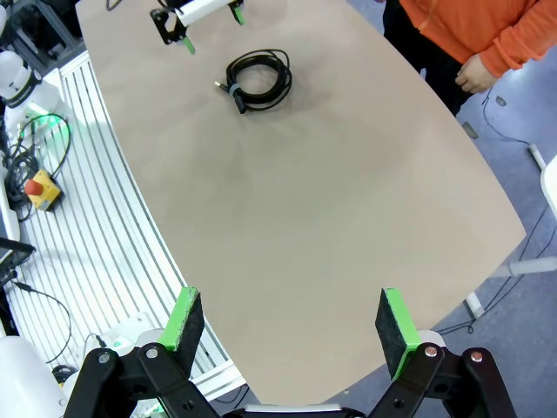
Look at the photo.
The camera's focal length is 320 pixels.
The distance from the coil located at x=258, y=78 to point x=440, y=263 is 48.0cm.
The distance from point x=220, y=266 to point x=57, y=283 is 48.6cm.
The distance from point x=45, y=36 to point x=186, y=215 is 211.8cm.
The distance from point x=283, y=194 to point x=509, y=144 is 174.4cm.
